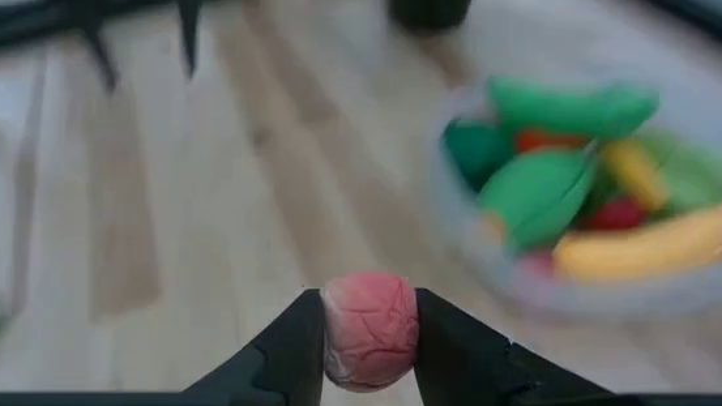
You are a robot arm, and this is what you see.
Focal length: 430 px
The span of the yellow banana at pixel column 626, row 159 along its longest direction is 4.4 cm.
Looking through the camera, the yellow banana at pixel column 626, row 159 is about 24.0 cm away.
